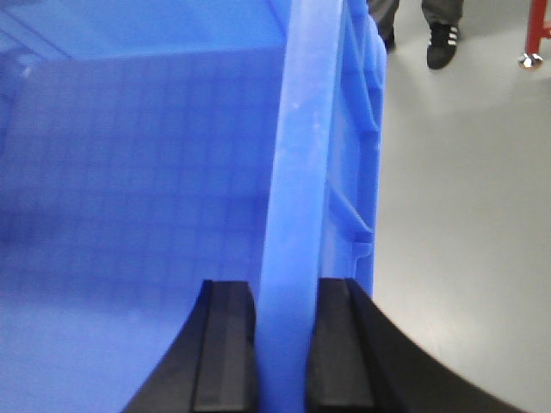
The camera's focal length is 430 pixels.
[INFO] the surface at (476,350) distance from the surface at (40,335): 1151 mm
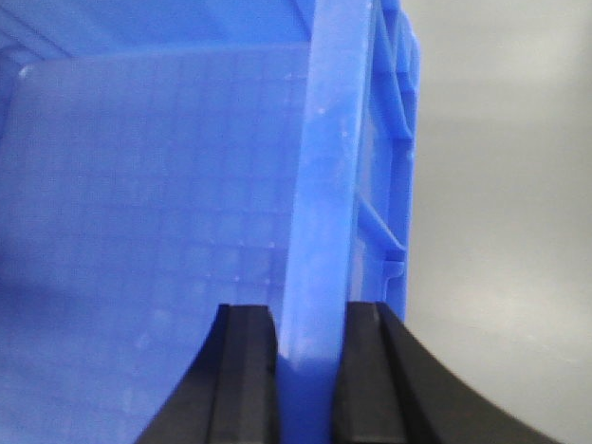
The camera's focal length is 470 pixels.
[INFO] the surface at (305,215) distance from the surface at (257,65): 214 mm
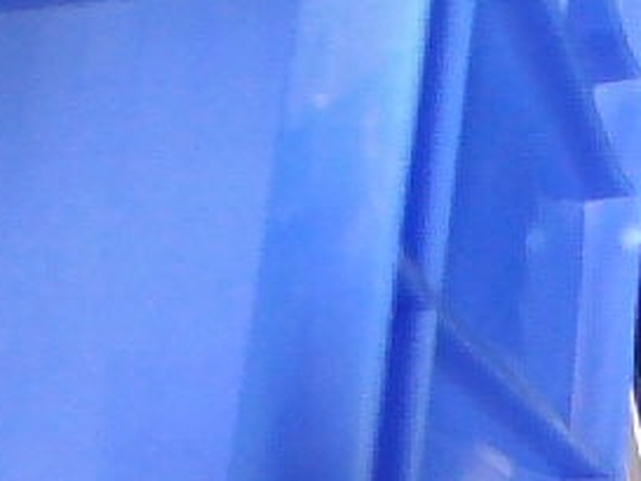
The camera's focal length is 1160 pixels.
[INFO] the surface at (280,191) distance from the surface at (31,425): 209 mm
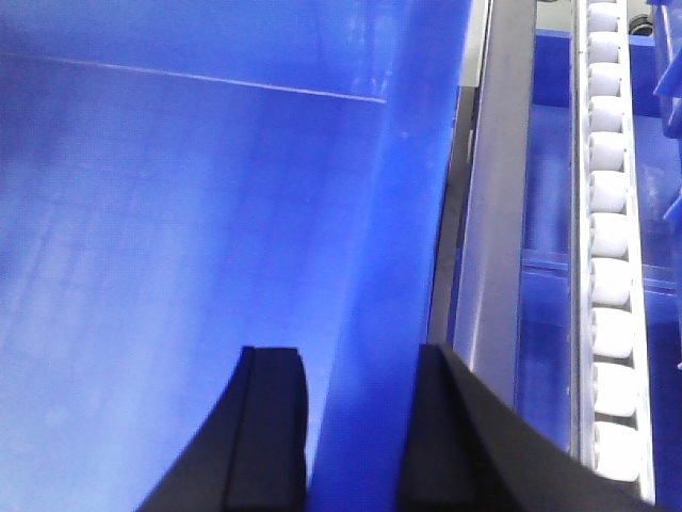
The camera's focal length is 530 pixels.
[INFO] the surface at (389,420) distance from the surface at (288,140): 223 mm
